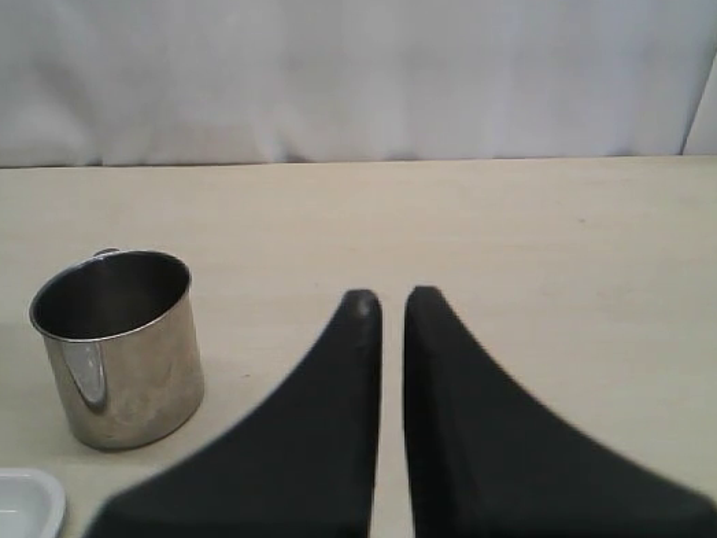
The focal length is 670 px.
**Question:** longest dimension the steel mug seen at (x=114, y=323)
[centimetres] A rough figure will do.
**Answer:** Looks like 11 cm.

